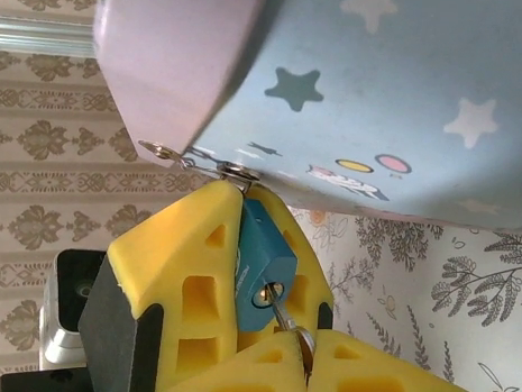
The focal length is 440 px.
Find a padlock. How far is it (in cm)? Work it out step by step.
Location: (259, 246)
Edges: (238, 264), (295, 268)
Size in pixels = sqrt((295 - 238)**2 + (268 - 264)**2) = 57 px
Real size ~ 1.4 cm
Distance from the camera = focal length * real size / size in pixels = 440 * 1.4 / 57 = 10.8 cm
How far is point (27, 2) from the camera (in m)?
0.678
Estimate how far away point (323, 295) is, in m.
0.127
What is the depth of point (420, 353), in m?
0.188
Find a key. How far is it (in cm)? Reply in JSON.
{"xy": [282, 309], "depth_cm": 10.7}
